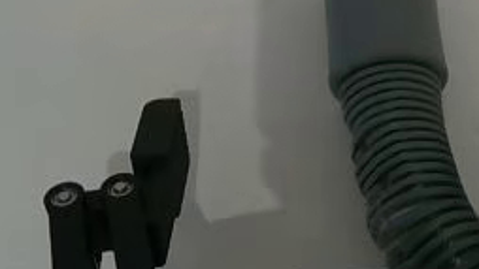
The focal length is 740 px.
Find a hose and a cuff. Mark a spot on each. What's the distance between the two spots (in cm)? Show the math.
Hose: pixel (406, 168), depth ≈ 15.8 cm
Cuff: pixel (383, 0), depth ≈ 16.4 cm
Offset in the image plane ≈ 3.6 cm
Depth offset = 16.4 − 15.8 = 0.6 cm
Distance = √(offset in the image plane² + depth offset²) = √(3.6² + 0.6²) = 3.6 cm
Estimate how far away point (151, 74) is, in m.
0.190
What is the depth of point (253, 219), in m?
0.171
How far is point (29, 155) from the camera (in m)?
0.183
